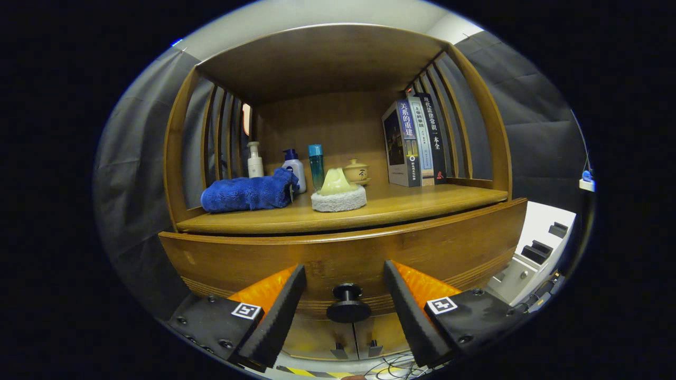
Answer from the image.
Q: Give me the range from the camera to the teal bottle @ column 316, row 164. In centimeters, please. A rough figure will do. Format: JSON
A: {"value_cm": 49}
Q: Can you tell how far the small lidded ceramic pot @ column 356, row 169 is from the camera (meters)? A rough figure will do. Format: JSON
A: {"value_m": 0.47}
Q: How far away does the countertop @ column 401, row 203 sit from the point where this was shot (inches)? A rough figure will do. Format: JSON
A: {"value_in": 9}
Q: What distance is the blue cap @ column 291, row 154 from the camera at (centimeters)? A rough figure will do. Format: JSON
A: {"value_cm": 49}
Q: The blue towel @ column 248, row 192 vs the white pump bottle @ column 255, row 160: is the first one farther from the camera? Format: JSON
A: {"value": false}
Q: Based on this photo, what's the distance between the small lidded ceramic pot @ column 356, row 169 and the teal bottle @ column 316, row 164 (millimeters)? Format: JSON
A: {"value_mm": 118}
